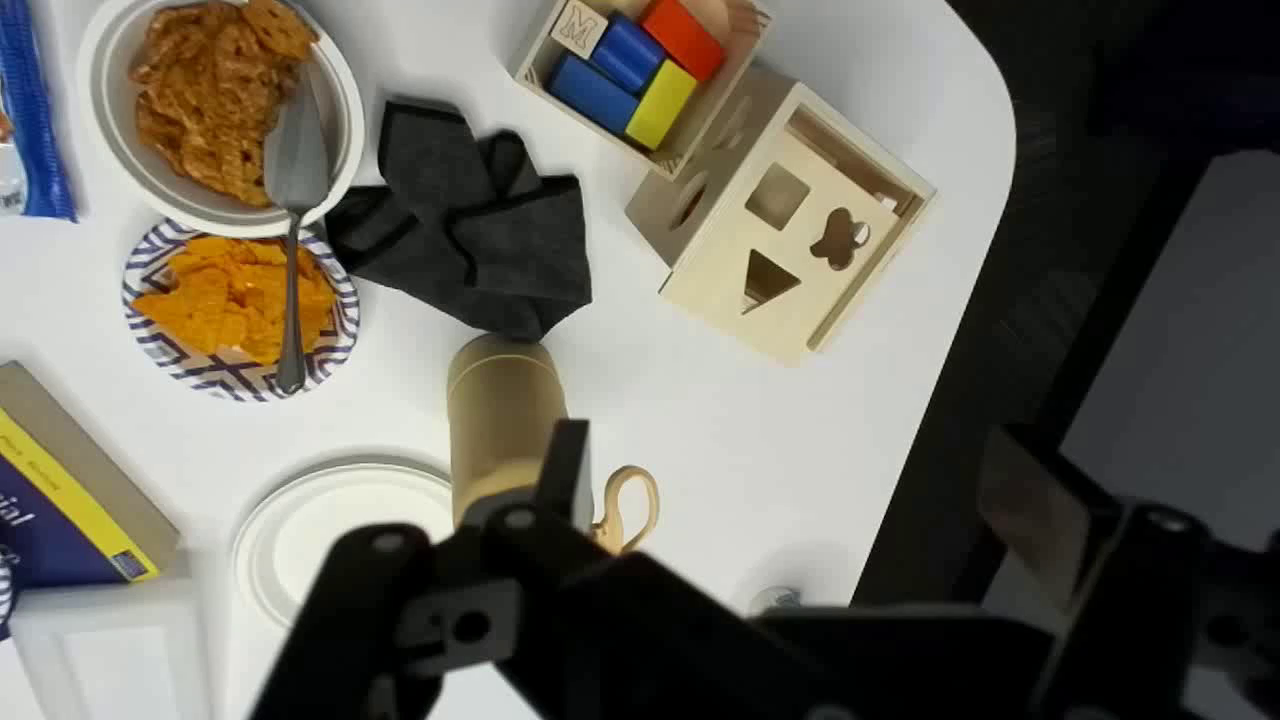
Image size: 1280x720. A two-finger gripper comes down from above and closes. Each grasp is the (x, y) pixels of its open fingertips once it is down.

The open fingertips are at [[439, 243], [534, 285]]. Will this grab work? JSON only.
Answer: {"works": false, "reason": "slips"}

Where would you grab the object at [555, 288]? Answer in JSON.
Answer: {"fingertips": [[471, 295], [525, 240]]}

